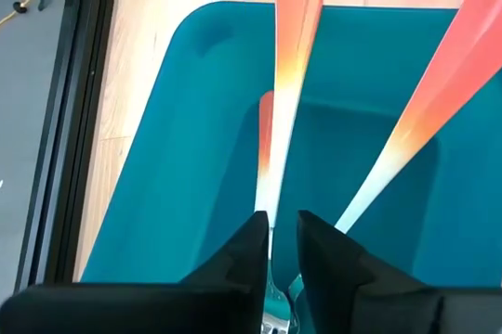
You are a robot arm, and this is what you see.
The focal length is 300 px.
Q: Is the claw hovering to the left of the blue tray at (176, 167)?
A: Nope.
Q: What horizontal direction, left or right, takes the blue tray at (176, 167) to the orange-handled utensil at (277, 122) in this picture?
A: Right.
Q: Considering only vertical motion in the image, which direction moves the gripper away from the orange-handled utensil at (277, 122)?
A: Down.
